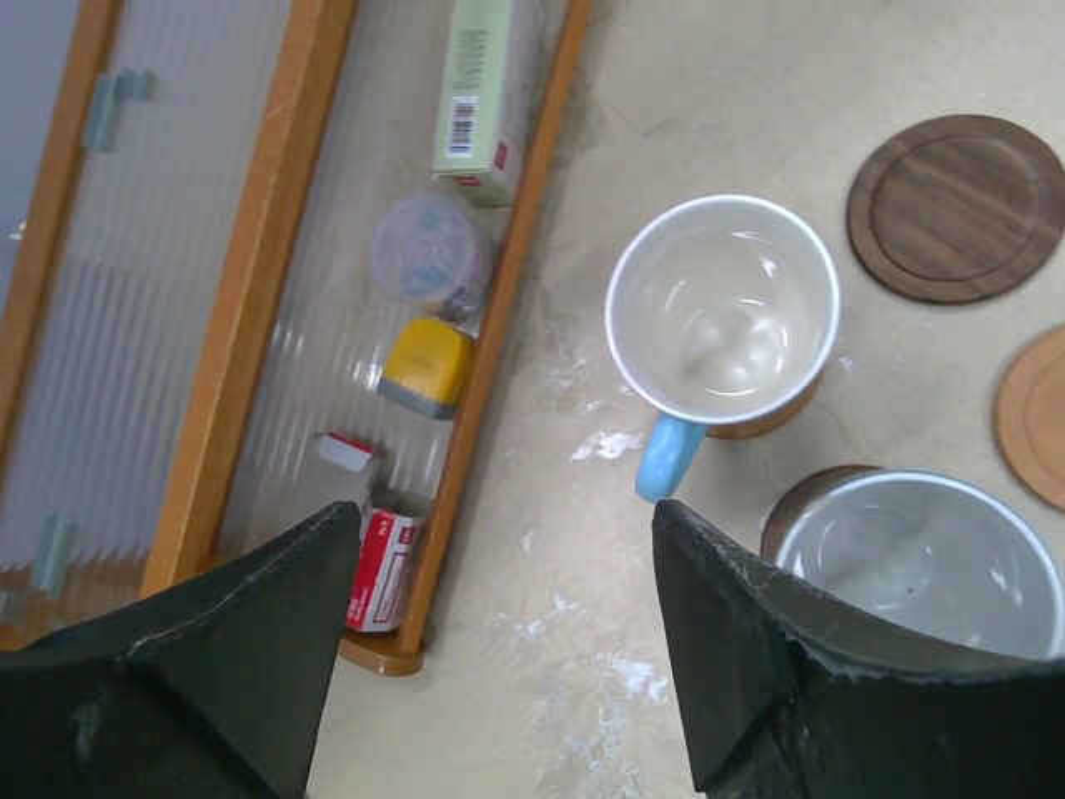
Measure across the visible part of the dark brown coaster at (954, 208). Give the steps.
Physical span: about 9.0 cm
Edges: (955, 115), (955, 303)
Apparent span = 303 - 115 = 188 px
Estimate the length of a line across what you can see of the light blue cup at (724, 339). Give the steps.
Physical span: about 7.8 cm
Edges: (614, 362), (839, 317)
Apparent span = sqrt((839 - 614)^2 + (362 - 317)^2) = 229 px
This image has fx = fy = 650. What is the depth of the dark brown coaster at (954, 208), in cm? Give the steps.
Distance = focal length * physical span / apparent span = 650 * 9.0 / 188 = 31.1 cm
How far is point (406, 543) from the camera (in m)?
0.359
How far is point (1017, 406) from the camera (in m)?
0.283
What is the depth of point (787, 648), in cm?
7.1
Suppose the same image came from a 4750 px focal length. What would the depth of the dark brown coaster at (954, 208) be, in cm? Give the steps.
Distance = focal length * physical span / apparent span = 4750 * 9.0 / 188 = 227.4 cm
